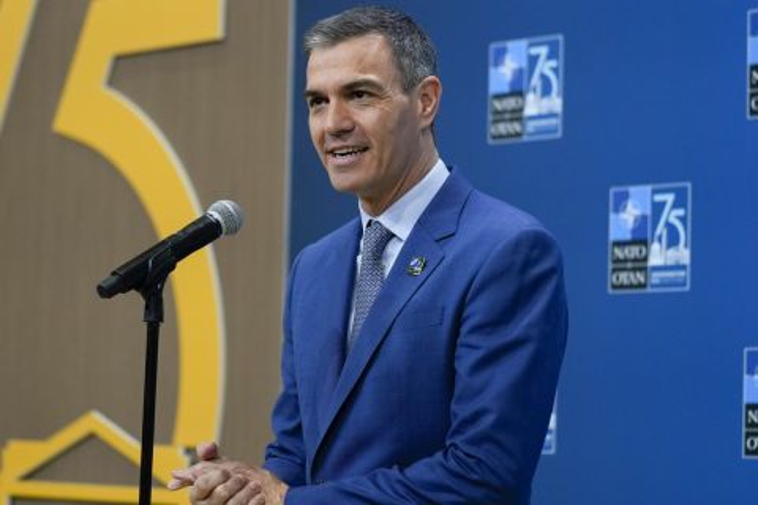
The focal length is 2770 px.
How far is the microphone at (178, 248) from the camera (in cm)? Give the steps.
Edges: (101, 298), (239, 205)
True span across the view ≈ 28.0 cm
Apparent span = √((239 − 101)² + (298 − 205)²) = 166 px
Depth = focal length × true span ÷ apparent span = 2770 × 28.0 ÷ 166 = 467.2 cm
